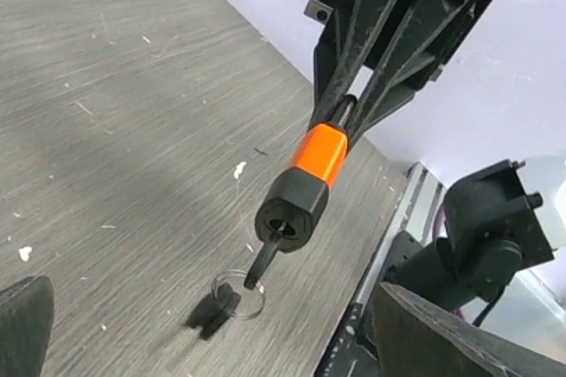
The lateral shift required before the jaws line up with the orange-and-black lock @ [289, 215] is 0.028 meters right.
From the viewpoint of this photo, the orange-and-black lock @ [289, 215] is 0.205 meters away.
